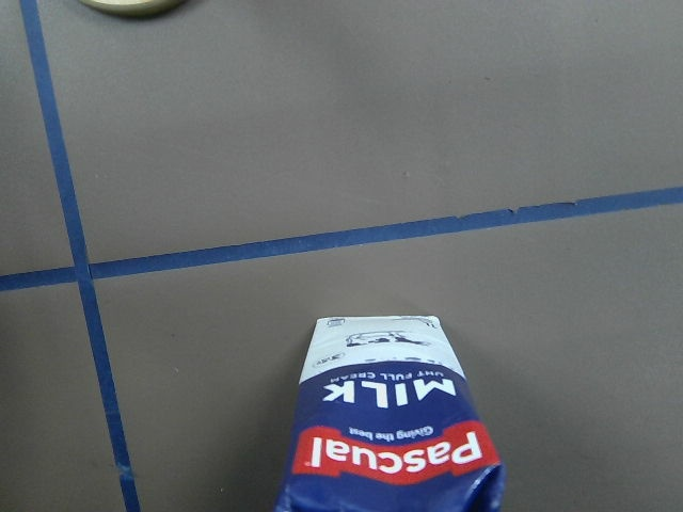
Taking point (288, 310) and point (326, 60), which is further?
point (288, 310)

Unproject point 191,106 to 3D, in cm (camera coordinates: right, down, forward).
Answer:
(-8.8, -9.0, 29.1)

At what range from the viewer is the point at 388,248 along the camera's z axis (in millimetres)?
298

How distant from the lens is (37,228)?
30.3cm

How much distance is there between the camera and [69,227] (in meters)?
0.303

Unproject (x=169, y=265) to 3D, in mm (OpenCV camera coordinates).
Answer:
(-106, 4, 304)

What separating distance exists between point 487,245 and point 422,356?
0.110 m

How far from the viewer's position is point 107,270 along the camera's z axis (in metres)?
0.306

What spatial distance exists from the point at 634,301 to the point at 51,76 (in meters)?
0.371

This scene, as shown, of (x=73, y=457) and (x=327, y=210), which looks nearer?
(x=327, y=210)

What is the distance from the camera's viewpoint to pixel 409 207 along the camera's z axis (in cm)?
29.5

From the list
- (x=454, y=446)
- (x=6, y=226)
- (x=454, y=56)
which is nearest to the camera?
(x=454, y=446)

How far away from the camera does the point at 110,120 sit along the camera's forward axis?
0.293m

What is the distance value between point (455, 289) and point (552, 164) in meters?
0.092

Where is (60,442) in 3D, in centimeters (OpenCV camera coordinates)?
(-18.3, 11.9, 32.1)

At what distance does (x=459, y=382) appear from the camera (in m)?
0.195

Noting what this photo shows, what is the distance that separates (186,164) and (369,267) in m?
0.125

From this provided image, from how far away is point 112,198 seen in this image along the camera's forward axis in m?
0.300

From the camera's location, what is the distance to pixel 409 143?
29.0cm

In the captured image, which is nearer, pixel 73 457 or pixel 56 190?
pixel 56 190

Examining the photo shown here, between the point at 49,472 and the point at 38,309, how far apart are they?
0.109 m

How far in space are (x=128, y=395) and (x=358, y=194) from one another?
7.60 inches

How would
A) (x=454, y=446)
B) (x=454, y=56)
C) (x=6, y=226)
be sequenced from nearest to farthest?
1. (x=454, y=446)
2. (x=454, y=56)
3. (x=6, y=226)
